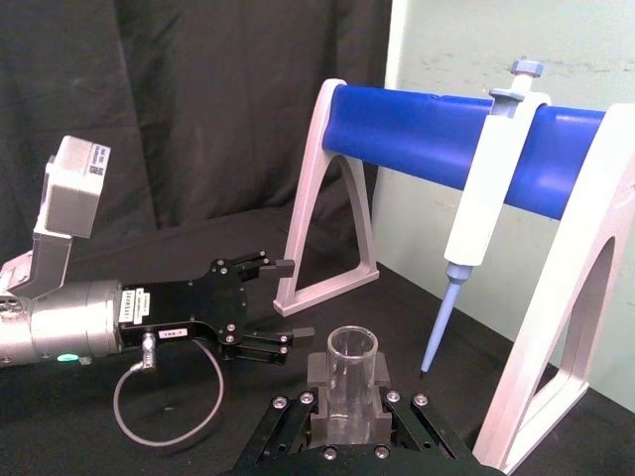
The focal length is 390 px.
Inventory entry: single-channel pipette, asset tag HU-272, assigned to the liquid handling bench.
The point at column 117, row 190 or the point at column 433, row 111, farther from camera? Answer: The point at column 117, row 190.
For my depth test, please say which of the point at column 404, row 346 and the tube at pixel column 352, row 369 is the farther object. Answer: The point at column 404, row 346.
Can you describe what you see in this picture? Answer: A clear tube is held between gripper fingers in the foreground, with another robot arm and gripper on the left, and a white and blue pipette hanging on a blue bar with pale supports on the right, all over a black surface.
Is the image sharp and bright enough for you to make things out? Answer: Yes, the main objects are lit well enough and reasonably sharp, though the black cloth areas look dark and a bit grainy.
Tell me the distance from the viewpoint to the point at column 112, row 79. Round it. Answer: 59 centimetres.
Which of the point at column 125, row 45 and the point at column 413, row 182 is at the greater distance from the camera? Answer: The point at column 413, row 182.
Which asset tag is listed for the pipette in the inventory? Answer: The pipette's listed asset tag is HU-272.
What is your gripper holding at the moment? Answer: My gripper is holding a clear, open-topped cylindrical tube.
